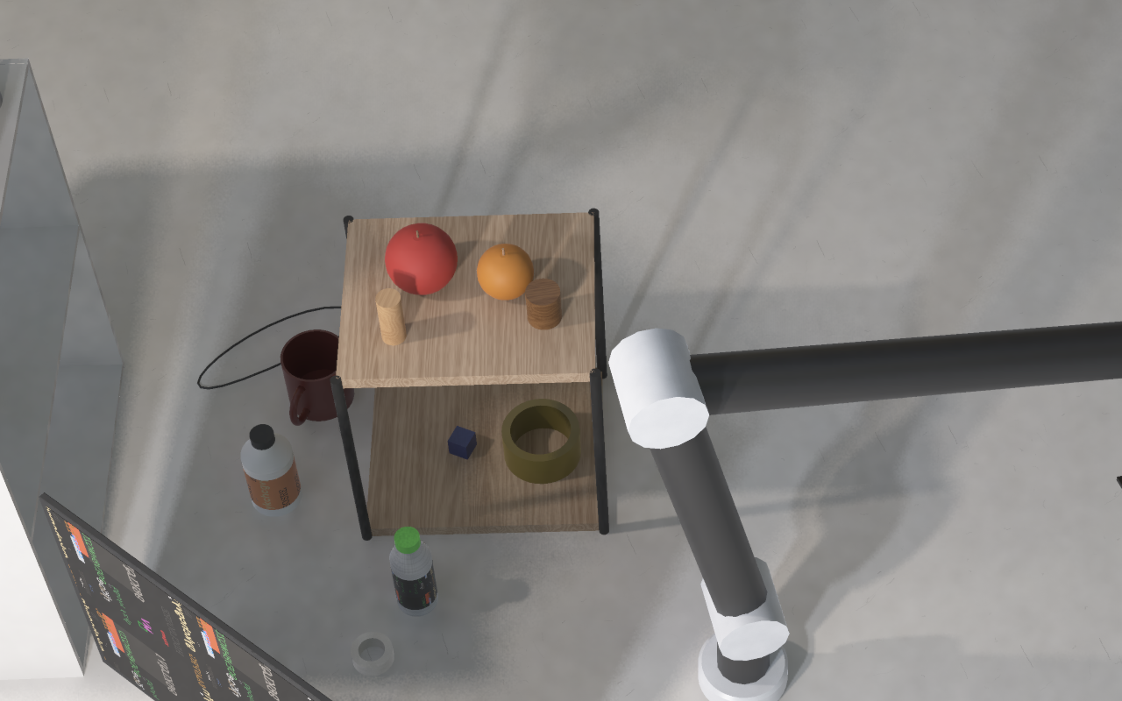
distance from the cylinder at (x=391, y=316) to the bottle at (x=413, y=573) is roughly 1.1 feet
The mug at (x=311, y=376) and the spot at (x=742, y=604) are 2.5 feet apart.
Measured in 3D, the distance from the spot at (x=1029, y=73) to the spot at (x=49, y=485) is 4.9 feet.
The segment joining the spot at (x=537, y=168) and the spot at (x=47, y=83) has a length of 2.5 feet.
